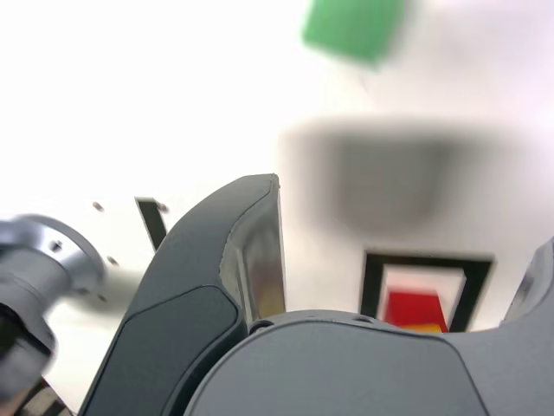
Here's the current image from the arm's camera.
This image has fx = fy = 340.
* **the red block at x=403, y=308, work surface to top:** 0.031 meters
